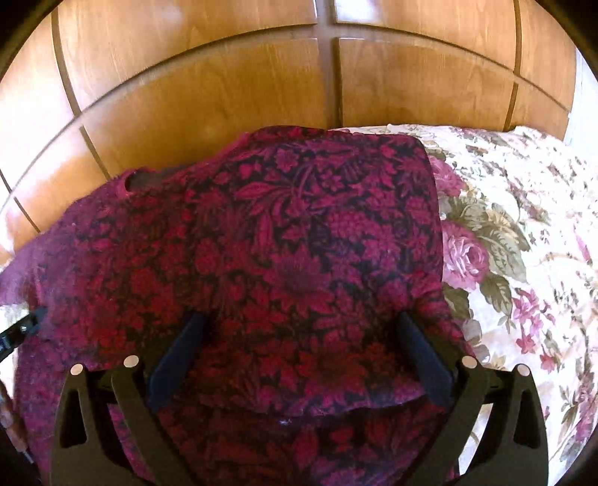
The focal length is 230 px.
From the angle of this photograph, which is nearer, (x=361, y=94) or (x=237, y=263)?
(x=237, y=263)

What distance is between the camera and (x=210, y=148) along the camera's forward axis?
27.8 centimetres

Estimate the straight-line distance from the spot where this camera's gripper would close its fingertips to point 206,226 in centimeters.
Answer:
7.7

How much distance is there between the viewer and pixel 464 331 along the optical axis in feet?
0.345

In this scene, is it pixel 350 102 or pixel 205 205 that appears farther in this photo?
pixel 350 102

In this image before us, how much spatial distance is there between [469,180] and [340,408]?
9.07 inches

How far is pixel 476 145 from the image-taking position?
216 millimetres

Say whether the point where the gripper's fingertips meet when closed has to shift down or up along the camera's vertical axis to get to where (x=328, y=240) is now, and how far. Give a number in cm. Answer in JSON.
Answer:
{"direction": "up", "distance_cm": 4.1}

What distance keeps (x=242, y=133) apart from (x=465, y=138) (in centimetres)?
30.6

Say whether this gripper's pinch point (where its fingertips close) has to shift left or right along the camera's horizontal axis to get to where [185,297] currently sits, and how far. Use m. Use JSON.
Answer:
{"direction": "left", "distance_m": 0.067}

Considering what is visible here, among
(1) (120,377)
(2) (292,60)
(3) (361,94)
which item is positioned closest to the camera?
(1) (120,377)

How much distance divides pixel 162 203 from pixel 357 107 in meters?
0.270

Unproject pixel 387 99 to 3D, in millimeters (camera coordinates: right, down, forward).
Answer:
(122, -211, 258)

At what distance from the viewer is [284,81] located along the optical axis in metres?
0.226

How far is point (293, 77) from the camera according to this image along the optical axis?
224mm

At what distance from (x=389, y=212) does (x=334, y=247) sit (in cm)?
3.7

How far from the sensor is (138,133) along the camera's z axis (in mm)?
227

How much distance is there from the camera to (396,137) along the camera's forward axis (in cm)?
13.1

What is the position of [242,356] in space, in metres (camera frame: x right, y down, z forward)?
(-0.028, 0.052, 0.101)

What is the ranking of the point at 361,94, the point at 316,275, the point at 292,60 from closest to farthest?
the point at 316,275 → the point at 292,60 → the point at 361,94

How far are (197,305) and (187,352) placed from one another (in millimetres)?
35

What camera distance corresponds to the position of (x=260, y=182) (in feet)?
0.437

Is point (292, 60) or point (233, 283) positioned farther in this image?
point (292, 60)

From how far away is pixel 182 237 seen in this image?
13.3cm

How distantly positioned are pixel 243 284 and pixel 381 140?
0.122 meters

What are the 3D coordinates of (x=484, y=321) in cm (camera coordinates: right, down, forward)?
(11.7, 4.6, 10.6)

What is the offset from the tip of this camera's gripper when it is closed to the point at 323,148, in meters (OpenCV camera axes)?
(0.014, -0.099, 0.004)
